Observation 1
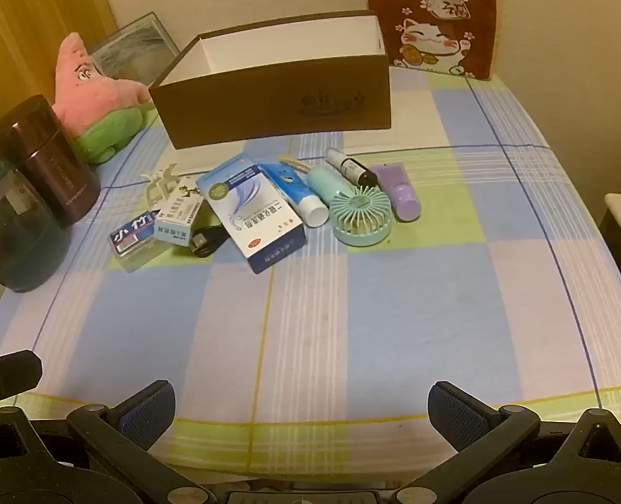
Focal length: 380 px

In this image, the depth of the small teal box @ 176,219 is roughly 388 millimetres.
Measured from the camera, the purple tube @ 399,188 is 418 millimetres away.
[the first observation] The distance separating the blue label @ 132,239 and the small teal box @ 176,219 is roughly 79 millimetres.
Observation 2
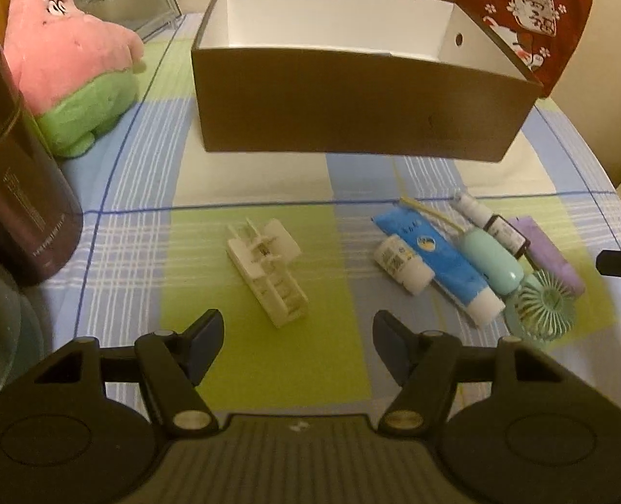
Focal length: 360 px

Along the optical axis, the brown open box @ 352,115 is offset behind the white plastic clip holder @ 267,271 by 72 millimetres.
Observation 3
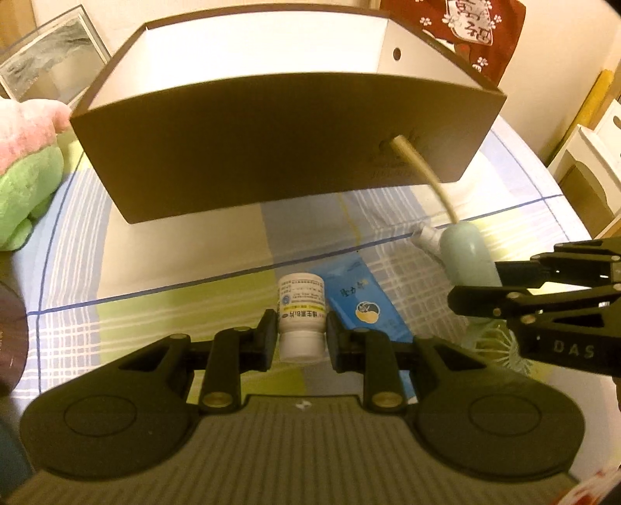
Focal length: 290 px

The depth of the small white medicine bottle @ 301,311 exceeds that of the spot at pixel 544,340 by 60 millimetres.
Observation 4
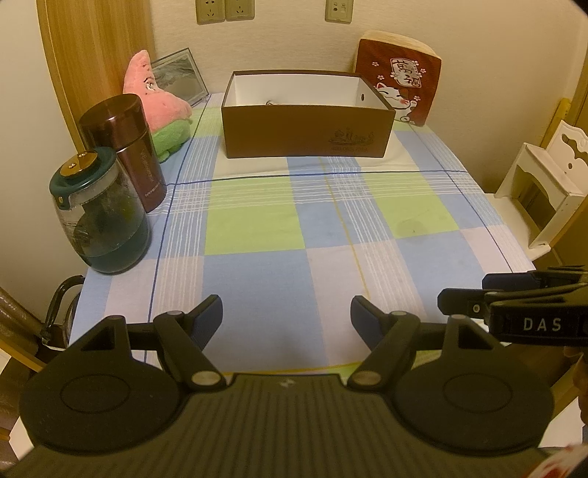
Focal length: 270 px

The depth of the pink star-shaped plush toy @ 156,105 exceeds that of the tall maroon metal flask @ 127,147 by 111 millimetres.
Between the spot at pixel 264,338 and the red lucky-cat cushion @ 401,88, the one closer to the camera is the spot at pixel 264,338.
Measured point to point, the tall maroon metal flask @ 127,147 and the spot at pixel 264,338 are 329 millimetres apart.
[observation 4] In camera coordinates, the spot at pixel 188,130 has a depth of 557 millimetres.
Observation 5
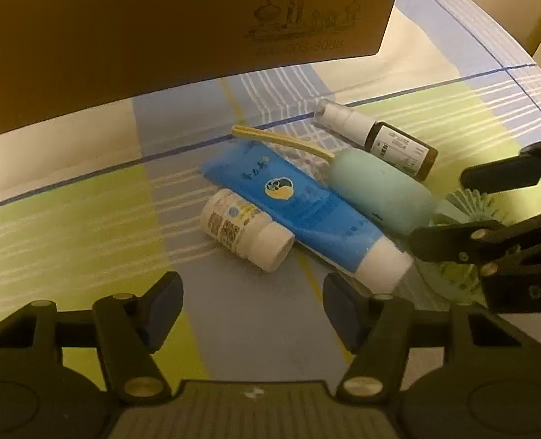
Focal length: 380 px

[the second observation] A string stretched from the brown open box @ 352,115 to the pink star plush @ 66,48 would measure 282 millimetres.
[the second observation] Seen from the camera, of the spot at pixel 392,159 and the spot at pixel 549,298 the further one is the spot at pixel 392,159.
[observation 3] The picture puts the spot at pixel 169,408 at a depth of 53 millimetres.
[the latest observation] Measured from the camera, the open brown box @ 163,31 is 218 millimetres away.
